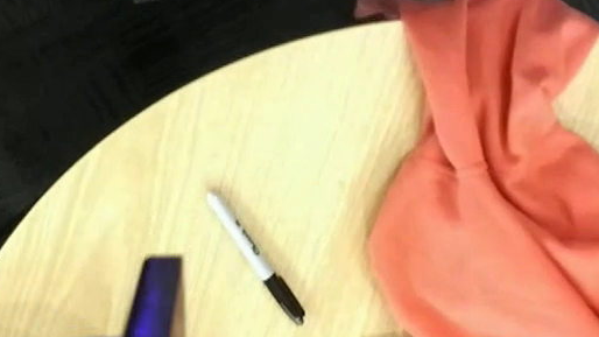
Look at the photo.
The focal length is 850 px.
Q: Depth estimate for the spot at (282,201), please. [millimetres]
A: 694 millimetres
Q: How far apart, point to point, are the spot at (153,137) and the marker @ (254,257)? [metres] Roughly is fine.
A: 0.13 metres
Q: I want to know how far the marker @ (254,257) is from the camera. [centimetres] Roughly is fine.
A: 70 centimetres
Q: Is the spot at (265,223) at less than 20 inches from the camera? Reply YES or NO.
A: NO
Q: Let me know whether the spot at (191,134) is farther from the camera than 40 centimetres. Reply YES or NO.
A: YES
